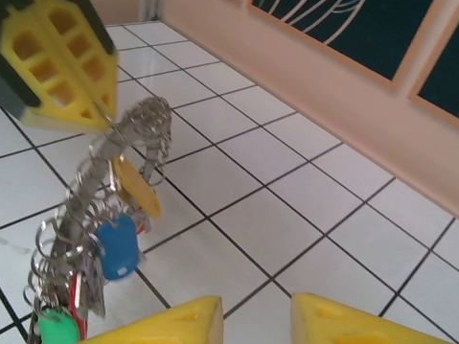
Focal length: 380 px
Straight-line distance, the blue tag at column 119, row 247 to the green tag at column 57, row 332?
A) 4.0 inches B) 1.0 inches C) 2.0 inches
C
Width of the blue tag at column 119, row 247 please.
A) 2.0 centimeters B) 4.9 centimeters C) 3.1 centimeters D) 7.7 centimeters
A
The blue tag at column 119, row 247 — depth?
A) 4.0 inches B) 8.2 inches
B
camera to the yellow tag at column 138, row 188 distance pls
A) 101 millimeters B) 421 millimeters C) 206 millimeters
C
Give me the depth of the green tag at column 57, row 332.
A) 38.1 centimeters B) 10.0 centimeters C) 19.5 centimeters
C
